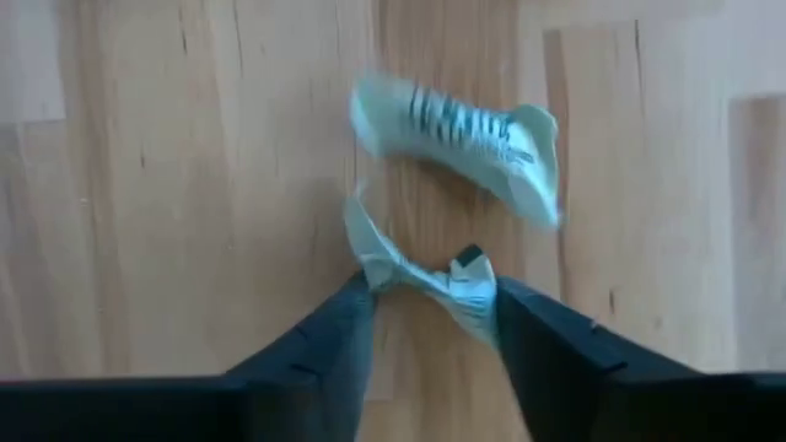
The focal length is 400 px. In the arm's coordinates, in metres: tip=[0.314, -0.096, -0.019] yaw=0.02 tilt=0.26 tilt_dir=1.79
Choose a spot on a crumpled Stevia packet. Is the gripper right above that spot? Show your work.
Crumpled Stevia packet: at (423, 273)
Going straight down, the gripper lands at: (440, 290)
Offset right in the picture ~ -0.005 m
Offset up in the picture ~ 0.008 m
Picture right, in the arm's axes = (cos(yaw), sin(yaw)) = (cos(0.02), sin(0.02)) = (1.000, 0.020)
Picture up, in the arm's axes = (-sin(yaw), cos(yaw)) = (-0.020, 1.000)
Move = offset right * picture right + offset up * picture up = -0.005 * (1.000, 0.020) + 0.008 * (-0.020, 1.000) = (-0.005, 0.008) m
New position = tip + move = (0.314, -0.096) + (-0.005, 0.008) = (0.309, -0.088) m
Length of the move = sqrt((-0.005)**2 + 0.008**2) = 0.009 m
Lined up (within 0.02 m)? 0.009 < 0.02, so yes
